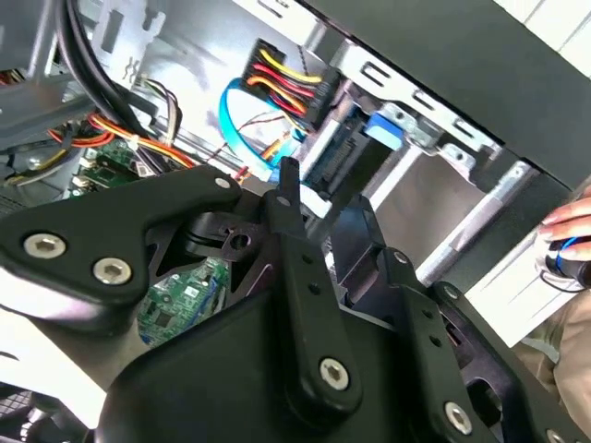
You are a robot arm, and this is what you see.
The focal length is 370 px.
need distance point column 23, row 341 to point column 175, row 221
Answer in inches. 1.6 inches
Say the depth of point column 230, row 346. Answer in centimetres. 6.8 centimetres
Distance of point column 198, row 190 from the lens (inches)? 4.0 inches
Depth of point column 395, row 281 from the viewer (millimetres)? 110 millimetres
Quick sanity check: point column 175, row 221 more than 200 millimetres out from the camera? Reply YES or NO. NO
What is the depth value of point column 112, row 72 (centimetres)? 24.6 centimetres
